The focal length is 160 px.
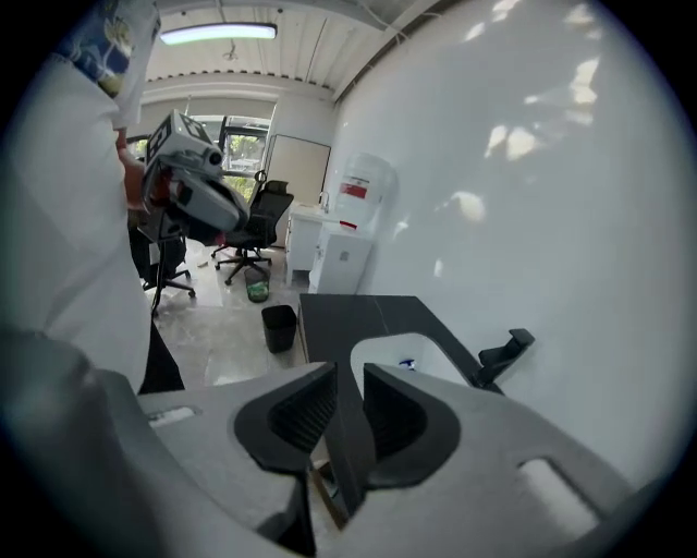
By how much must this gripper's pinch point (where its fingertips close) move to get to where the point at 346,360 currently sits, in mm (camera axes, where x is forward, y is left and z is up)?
(226, 3, -116)

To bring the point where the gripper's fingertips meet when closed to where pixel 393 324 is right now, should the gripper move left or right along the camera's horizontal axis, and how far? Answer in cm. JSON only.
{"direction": "right", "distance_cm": 13.4}

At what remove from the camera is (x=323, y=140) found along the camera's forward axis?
218.1 cm

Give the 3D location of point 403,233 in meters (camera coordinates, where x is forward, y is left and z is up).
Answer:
(0.776, -0.259, 0.237)

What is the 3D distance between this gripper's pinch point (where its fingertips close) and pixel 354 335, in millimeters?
303

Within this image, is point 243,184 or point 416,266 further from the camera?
point 243,184

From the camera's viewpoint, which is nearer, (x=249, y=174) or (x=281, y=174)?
(x=281, y=174)

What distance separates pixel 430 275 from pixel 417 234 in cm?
20.0

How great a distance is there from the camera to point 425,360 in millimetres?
464

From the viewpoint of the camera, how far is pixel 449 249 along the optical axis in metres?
0.545

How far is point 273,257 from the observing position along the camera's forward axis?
2184 mm

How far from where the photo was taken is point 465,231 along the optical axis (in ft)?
1.582

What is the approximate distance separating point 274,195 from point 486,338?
2.235m

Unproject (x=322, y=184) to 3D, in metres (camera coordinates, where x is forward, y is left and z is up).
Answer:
(2.406, 0.460, 1.564)

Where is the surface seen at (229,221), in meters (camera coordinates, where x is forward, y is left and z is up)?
(0.143, 0.128, 0.063)

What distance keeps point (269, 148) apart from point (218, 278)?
2154 millimetres

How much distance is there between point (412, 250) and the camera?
719mm

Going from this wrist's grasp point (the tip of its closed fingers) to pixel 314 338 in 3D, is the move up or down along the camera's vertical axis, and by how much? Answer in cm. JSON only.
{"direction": "down", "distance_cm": 7.7}

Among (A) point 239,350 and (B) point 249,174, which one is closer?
(A) point 239,350

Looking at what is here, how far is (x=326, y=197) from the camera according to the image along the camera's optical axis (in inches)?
74.84

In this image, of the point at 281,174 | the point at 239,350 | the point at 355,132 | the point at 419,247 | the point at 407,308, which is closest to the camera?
the point at 407,308

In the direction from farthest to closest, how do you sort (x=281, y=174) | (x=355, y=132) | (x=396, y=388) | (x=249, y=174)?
1. (x=249, y=174)
2. (x=281, y=174)
3. (x=355, y=132)
4. (x=396, y=388)

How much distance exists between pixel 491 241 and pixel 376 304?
0.420 meters

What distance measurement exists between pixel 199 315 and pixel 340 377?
146.9 cm

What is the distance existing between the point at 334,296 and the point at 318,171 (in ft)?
8.539

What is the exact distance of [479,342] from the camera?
413mm

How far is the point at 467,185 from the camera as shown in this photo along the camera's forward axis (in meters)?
0.460
